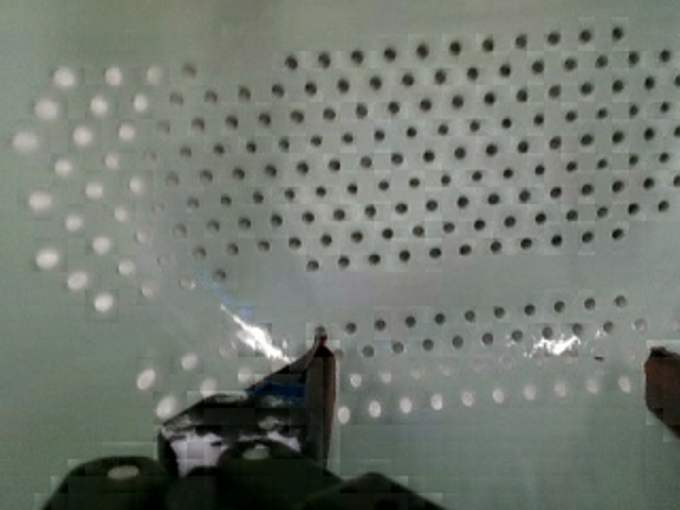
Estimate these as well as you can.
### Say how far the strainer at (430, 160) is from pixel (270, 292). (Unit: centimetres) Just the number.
6.0

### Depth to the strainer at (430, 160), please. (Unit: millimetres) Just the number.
188

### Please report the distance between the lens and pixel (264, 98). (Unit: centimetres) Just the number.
18.6

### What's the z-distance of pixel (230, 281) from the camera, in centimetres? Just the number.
19.0

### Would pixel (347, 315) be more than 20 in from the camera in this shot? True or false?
False.

